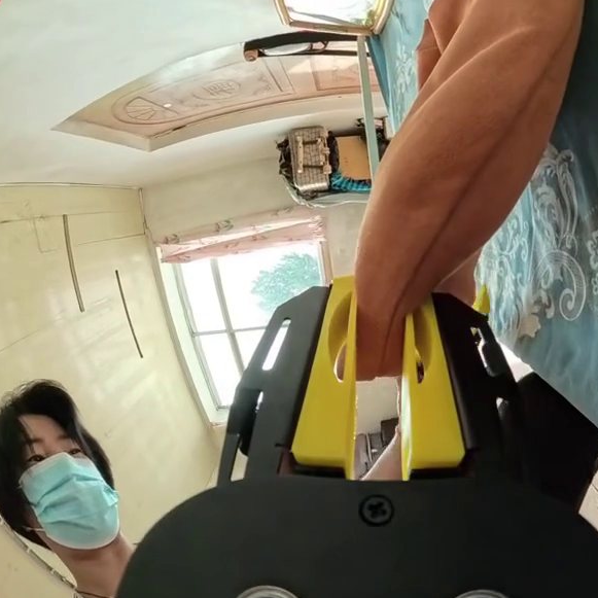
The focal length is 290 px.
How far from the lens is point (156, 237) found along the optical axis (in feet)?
14.401

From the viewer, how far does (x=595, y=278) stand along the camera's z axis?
194mm

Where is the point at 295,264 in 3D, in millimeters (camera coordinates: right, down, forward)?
(-56, -527, 4389)

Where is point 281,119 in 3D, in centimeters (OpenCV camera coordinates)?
(-25.5, -171.2, 252.1)

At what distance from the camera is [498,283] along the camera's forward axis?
426 mm

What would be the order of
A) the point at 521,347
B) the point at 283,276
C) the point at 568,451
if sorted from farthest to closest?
the point at 283,276 → the point at 521,347 → the point at 568,451

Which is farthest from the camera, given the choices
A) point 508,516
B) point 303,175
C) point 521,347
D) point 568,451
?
point 303,175

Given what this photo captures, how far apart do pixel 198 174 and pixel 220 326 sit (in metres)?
2.498

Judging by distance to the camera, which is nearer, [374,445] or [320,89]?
[320,89]

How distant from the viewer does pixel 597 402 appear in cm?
19.3

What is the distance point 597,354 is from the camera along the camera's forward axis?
0.195 meters

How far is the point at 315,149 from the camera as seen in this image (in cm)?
278.7

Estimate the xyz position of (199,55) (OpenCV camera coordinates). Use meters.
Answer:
(-0.699, -1.394, 1.334)

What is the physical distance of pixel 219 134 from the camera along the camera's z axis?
8.859ft

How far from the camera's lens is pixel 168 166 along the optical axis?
3.450 metres

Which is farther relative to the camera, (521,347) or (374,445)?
(374,445)

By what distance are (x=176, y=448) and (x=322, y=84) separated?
5301 mm

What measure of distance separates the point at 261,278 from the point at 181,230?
1454mm

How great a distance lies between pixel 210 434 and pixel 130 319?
2.814 m

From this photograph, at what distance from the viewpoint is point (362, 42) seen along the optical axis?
3.254ft

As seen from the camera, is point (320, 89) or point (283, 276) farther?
point (283, 276)

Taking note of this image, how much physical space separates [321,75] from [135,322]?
401.3 cm

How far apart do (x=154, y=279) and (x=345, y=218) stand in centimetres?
328.3
